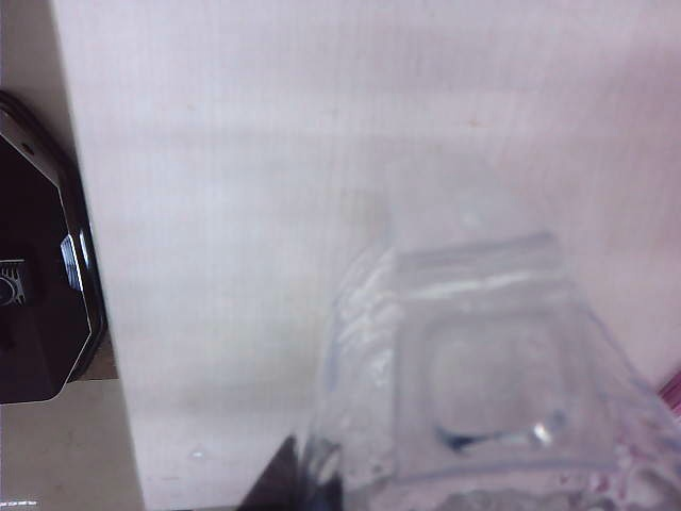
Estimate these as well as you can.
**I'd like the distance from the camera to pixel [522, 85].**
Approximately 15.8 cm.

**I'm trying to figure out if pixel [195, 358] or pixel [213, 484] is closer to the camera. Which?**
Pixel [195, 358], by the look of it.

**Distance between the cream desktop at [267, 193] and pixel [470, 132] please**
Estimated: 7.1 cm.

